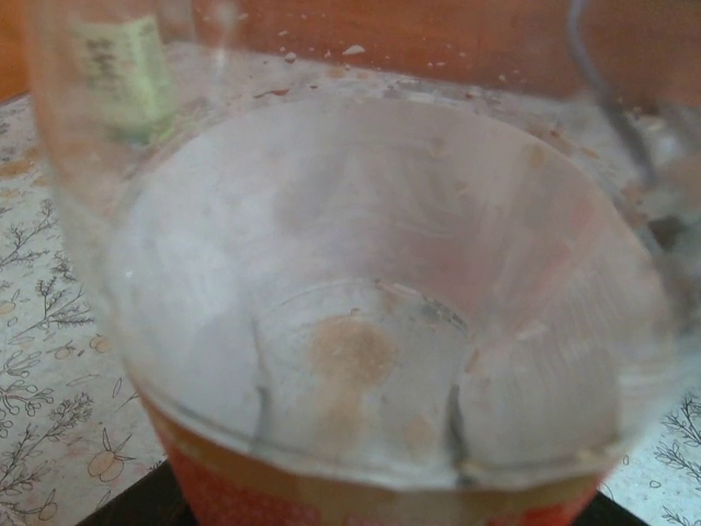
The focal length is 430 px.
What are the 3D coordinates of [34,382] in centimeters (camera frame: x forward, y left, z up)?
(20.6, 15.4, -5.9)

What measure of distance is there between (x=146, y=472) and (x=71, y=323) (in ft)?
0.342

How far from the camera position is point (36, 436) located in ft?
0.611

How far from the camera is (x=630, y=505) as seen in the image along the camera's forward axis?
0.586 ft

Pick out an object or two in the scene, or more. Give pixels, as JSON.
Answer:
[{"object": "red-and-white label", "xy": [383, 509]}]

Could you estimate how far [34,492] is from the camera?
0.557 feet

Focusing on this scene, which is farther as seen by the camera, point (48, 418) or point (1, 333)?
point (1, 333)

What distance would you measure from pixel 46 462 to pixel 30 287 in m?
0.120

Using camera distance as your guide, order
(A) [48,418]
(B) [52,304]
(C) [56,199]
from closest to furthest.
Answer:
(A) [48,418]
(B) [52,304]
(C) [56,199]

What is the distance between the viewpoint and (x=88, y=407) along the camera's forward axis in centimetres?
19.8

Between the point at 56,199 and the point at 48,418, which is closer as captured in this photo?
the point at 48,418

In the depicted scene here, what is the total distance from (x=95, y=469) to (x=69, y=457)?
0.55 inches

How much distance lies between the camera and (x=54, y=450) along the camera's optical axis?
0.182m

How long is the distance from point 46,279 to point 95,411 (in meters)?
0.109

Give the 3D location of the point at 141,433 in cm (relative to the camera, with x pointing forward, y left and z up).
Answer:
(19.0, 9.4, -7.7)

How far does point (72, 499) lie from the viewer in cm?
16.8

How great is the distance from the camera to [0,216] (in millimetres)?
304

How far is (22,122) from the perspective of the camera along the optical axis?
1.373 ft
